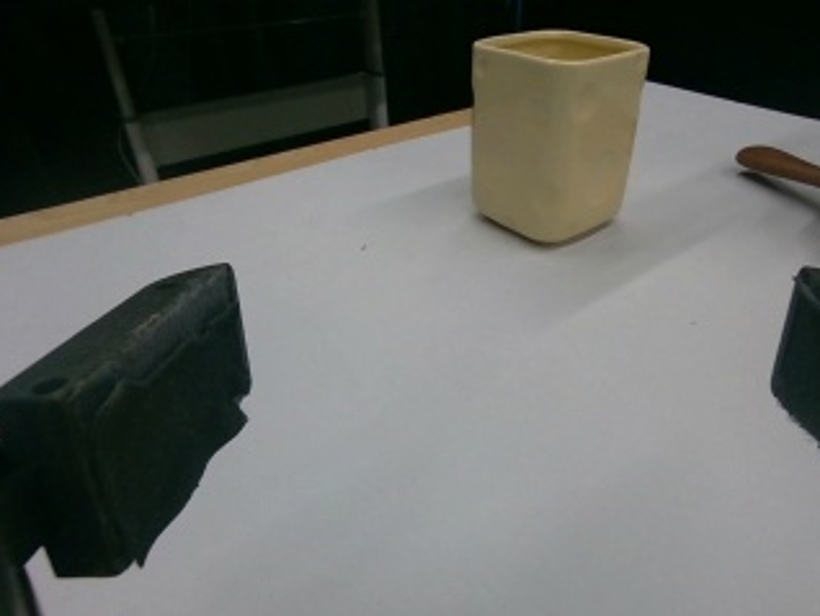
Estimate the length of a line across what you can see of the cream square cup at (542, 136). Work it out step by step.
Physical size ~ 10.0 cm
Edges: (469, 134), (634, 140)
Apparent size = sqrt((634 - 469)**2 + (140 - 134)**2) = 165 px
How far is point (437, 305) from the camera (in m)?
0.300
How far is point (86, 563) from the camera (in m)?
0.062
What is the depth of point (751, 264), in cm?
34.1
